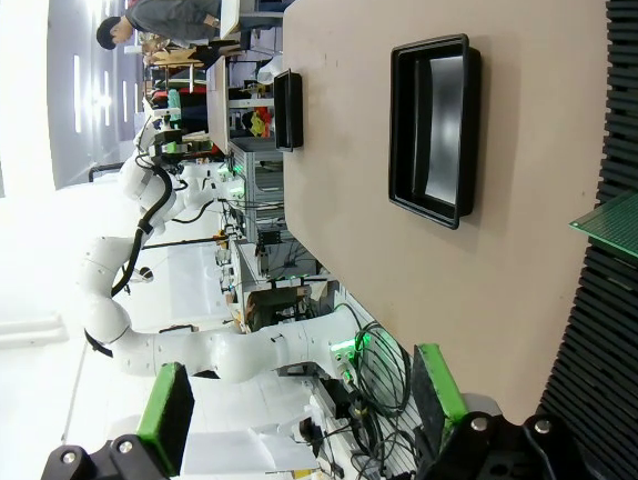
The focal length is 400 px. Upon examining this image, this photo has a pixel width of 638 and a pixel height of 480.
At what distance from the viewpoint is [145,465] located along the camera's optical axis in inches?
3.14

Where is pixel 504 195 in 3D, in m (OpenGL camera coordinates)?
(0.172, 0.043, -0.344)

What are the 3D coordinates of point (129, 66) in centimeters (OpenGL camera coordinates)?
(-345.6, 320.8, -631.7)

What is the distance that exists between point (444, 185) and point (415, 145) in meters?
0.070

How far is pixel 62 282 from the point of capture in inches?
144.97

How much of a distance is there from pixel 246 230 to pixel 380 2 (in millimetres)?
2327

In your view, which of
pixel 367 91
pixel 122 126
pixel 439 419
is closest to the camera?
pixel 439 419

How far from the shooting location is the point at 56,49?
327.3cm

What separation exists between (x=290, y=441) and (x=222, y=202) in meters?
2.020

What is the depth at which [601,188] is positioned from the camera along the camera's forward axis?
0.223 meters

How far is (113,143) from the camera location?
243.71 inches

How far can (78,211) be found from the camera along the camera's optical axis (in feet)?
11.774

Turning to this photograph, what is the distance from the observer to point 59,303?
371.2 cm

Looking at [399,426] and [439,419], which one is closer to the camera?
[439,419]

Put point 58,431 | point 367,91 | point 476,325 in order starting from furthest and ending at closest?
1. point 58,431
2. point 367,91
3. point 476,325

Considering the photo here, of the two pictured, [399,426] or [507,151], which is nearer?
[507,151]

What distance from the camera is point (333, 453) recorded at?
1150 millimetres

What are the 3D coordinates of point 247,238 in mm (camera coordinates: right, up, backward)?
(-493, 13, -2762)

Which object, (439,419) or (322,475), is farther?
(322,475)

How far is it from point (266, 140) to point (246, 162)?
1.550 ft

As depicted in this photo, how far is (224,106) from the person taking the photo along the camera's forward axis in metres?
2.245

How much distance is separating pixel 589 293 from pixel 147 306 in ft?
9.655

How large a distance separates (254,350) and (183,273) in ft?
6.167
